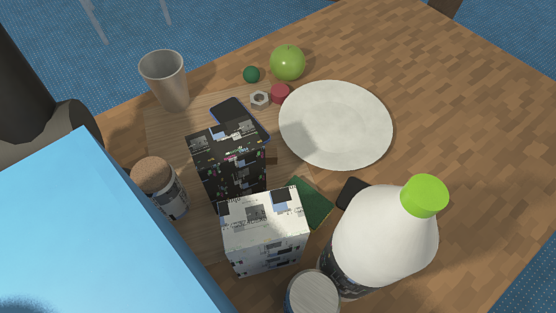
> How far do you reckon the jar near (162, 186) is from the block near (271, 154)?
Approx. 21.1 cm.
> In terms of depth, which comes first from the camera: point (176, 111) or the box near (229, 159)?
The box near (229, 159).
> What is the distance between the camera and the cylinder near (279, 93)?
Approx. 65.1 cm.
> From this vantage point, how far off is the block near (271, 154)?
Approx. 56.5 cm.
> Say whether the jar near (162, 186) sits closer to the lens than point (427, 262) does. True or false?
False.
